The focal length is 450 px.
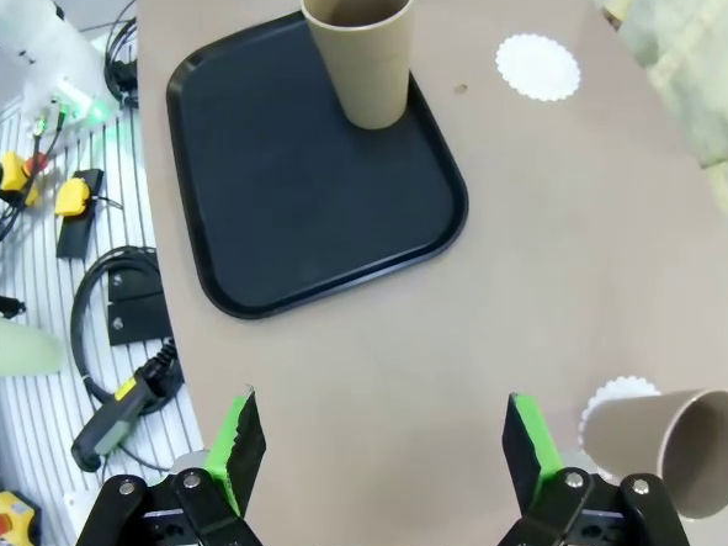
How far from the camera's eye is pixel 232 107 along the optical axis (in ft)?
1.517

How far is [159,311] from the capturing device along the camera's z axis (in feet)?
1.840

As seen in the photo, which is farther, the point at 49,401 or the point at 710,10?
the point at 49,401

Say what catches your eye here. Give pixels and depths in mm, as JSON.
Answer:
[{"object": "tray", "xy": [309, 181], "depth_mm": 430}]

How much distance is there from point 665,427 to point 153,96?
60.0 centimetres

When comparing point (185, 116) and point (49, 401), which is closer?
point (185, 116)

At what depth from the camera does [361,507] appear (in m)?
0.361

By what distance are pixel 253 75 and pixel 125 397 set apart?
16.83 inches

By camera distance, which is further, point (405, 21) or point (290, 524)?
point (290, 524)

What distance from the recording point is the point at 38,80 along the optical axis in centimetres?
55.6

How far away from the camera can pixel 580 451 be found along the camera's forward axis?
349 mm

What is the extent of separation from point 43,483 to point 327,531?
53.4 cm

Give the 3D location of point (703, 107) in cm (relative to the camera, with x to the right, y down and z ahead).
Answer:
(47.4, -23.5, 46.5)

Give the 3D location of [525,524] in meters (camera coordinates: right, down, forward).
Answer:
(0.031, 0.049, 0.073)

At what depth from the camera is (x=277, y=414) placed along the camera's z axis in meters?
0.386

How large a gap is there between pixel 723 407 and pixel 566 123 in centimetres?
31.7

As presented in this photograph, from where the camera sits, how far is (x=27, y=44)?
1.577ft

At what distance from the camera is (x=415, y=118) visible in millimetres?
433
